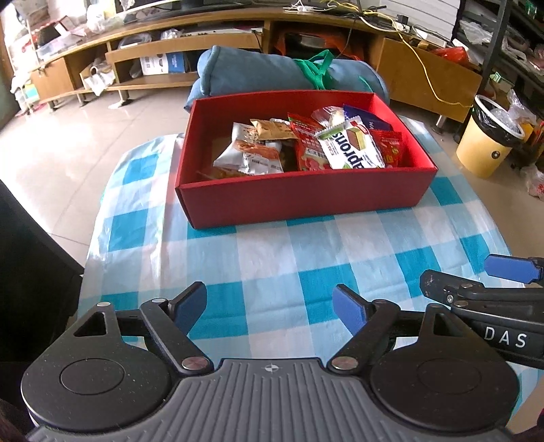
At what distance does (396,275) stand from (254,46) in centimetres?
82.3

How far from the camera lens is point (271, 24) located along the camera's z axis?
2.203ft

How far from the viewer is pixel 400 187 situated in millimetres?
258

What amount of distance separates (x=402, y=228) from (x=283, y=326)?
180 millimetres

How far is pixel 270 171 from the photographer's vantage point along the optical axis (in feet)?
0.799

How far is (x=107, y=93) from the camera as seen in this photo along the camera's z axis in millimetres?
1083

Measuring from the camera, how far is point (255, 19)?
0.646 meters

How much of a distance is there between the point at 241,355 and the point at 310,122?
0.310 meters

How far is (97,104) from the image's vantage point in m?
1.028

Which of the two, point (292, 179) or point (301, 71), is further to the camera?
point (301, 71)

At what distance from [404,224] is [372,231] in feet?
0.160

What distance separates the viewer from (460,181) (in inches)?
12.97

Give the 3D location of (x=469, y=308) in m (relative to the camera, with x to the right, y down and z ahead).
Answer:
(0.090, 0.036, 0.086)

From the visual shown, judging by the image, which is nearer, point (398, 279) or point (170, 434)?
point (170, 434)

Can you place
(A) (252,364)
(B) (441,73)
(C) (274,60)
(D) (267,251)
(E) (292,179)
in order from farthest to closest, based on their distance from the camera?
1. (B) (441,73)
2. (C) (274,60)
3. (D) (267,251)
4. (E) (292,179)
5. (A) (252,364)

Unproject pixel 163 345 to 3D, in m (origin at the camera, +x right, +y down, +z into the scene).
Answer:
(-0.033, 0.035, 0.066)

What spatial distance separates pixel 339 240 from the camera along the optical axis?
26.8 cm

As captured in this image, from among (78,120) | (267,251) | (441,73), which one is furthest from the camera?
(78,120)

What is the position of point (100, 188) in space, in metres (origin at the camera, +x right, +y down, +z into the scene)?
(-0.546, -0.130, 0.670)

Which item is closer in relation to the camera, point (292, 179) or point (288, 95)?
point (292, 179)

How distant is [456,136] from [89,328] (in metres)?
1.282

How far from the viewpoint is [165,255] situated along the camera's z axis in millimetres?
258

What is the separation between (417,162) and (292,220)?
173mm
